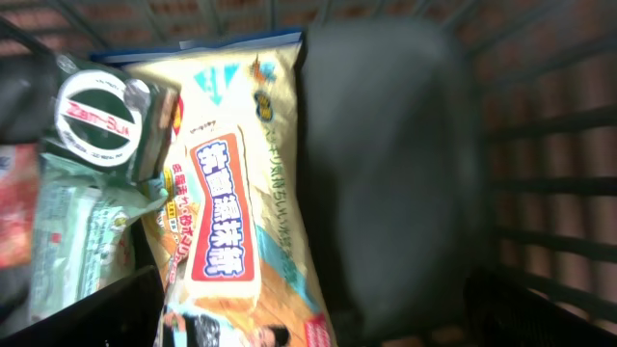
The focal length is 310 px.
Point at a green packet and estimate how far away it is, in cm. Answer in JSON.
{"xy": [108, 129], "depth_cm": 18.0}
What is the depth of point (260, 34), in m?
0.21
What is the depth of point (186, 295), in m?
0.18
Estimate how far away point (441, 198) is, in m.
0.24
